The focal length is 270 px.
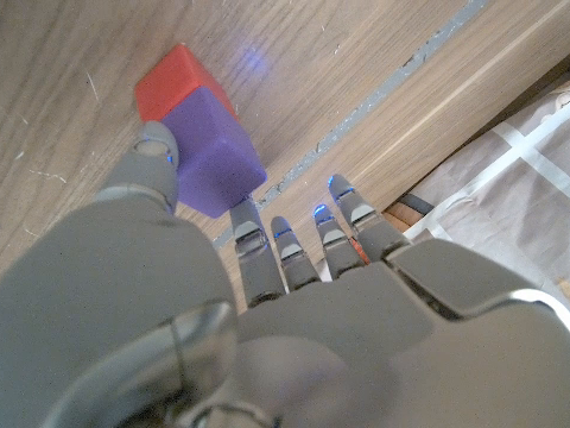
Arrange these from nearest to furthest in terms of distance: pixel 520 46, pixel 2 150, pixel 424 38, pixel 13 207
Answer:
pixel 2 150 < pixel 13 207 < pixel 424 38 < pixel 520 46

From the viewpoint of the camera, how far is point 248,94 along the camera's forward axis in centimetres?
20.3

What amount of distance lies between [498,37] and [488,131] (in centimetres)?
17.1

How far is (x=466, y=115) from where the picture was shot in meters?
0.36

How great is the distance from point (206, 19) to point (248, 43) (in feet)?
0.09

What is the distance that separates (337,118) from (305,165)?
0.06m

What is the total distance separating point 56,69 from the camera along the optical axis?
0.489ft

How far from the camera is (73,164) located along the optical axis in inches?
7.47

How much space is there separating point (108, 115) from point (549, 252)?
496 millimetres

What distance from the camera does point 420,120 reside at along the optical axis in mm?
319

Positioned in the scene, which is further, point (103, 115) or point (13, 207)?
point (13, 207)

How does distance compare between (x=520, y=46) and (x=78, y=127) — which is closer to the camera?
(x=78, y=127)

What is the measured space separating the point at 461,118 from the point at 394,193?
0.457 ft

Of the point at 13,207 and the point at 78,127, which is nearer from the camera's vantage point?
the point at 78,127

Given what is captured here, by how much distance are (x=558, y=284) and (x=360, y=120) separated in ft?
1.07

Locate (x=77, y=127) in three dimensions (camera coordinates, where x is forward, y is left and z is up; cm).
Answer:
(17.4, 12.7, 4.9)

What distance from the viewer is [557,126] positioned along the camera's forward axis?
13.42 inches

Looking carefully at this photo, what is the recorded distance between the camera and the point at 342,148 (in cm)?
29.6

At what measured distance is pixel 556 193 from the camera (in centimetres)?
33.3

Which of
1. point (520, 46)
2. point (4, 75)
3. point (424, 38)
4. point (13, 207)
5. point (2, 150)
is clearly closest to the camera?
point (4, 75)

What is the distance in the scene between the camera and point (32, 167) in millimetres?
181

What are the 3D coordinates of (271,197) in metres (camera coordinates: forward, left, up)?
(0.310, 0.015, 0.017)

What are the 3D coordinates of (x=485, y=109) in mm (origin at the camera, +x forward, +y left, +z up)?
(367, -288, 137)
